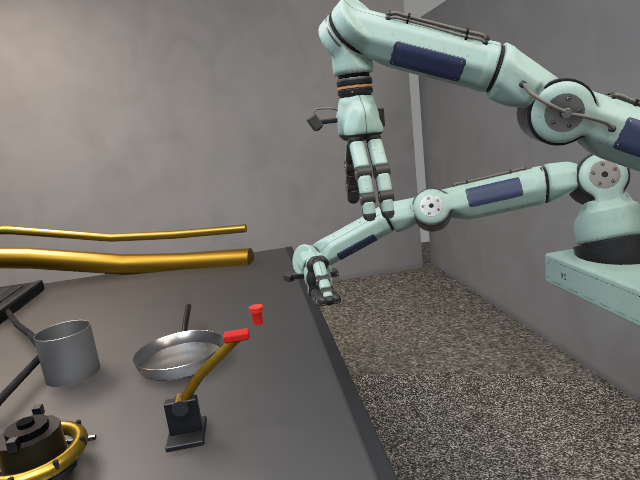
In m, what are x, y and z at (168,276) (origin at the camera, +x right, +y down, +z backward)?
(-0.743, 0.179, -2.428)

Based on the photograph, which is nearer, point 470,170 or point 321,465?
point 321,465

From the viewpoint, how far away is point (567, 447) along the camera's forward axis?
2.052 m

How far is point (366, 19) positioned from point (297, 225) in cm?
367.0

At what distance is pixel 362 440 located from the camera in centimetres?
100.6

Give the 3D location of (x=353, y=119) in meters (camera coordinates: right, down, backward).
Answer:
(0.054, -0.192, -0.790)

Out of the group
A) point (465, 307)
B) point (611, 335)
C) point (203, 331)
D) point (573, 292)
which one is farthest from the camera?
point (465, 307)

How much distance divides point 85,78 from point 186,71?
0.784m

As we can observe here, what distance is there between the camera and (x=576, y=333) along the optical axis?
8.805 feet

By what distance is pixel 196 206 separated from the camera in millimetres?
4253

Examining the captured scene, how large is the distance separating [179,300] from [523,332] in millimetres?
2181

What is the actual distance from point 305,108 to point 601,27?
2465 millimetres

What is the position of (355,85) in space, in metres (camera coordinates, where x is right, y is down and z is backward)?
(0.057, -0.250, -0.799)

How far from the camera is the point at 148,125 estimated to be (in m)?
4.061

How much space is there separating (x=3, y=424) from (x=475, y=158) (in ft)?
10.440

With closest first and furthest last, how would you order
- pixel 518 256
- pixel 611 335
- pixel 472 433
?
pixel 472 433 → pixel 611 335 → pixel 518 256

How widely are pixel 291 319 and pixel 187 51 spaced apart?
3074 mm

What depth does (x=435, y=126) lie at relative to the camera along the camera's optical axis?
419.8 cm

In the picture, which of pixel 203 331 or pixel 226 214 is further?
pixel 226 214

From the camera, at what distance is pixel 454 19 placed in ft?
11.687

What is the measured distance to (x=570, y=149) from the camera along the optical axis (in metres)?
2.509

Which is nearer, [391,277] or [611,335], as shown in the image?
[611,335]

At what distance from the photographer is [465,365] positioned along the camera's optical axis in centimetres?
280.5
